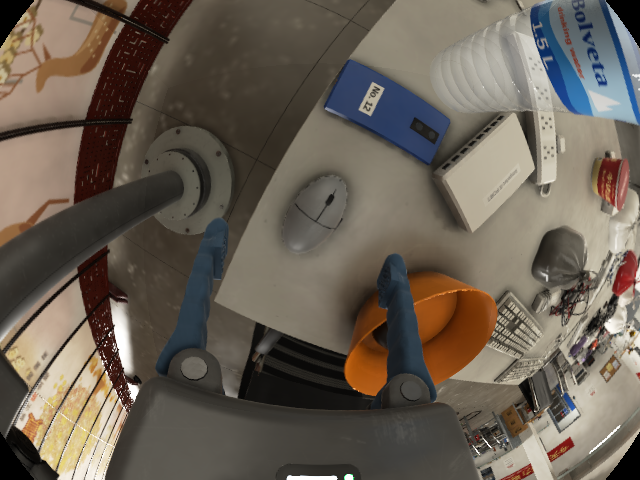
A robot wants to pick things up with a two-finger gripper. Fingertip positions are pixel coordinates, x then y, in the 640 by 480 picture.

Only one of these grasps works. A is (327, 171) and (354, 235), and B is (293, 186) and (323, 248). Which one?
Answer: B

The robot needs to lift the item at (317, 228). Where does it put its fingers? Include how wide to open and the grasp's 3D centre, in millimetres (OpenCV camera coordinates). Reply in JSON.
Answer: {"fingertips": [[289, 190], [337, 236]], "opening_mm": 83, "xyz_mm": [-7, -31, 272]}

